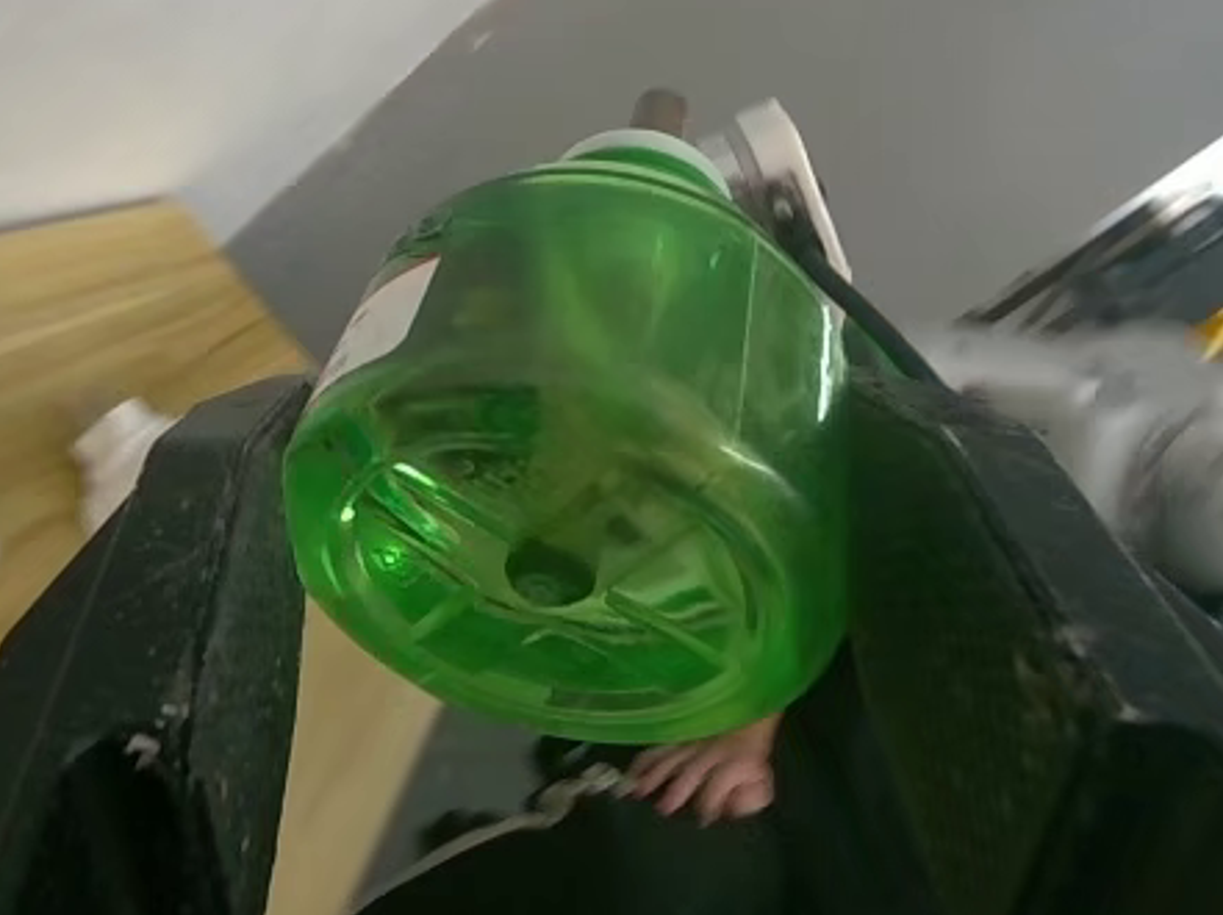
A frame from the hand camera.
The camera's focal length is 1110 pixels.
Prompt: The green liquid bottle at (564, 469): how wide?
Response: It's about 0.042 m across.

Prompt: Checking: how far is the green liquid bottle at (564, 469) from my camera right now?
Response: Somewhere near 0.080 m.

